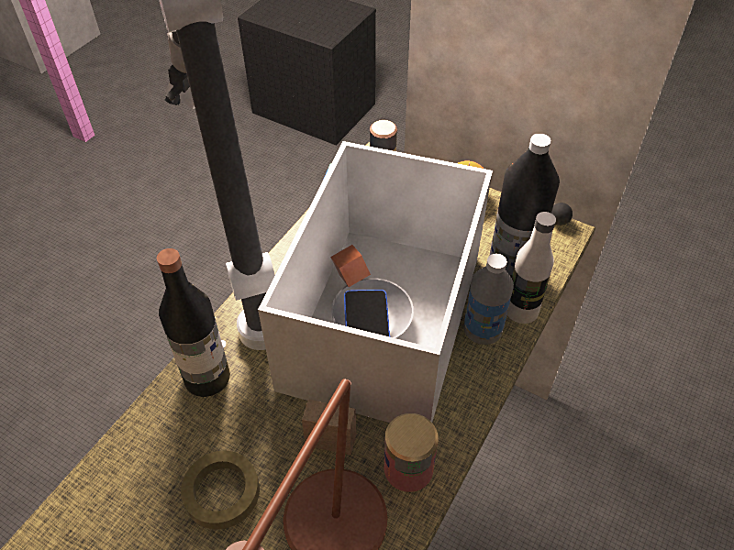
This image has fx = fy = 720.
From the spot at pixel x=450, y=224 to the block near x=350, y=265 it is 0.20 meters.
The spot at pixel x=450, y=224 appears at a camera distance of 1.30 meters.
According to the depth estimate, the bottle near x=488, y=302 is 1.14 meters from the camera.
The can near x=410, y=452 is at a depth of 0.99 meters.
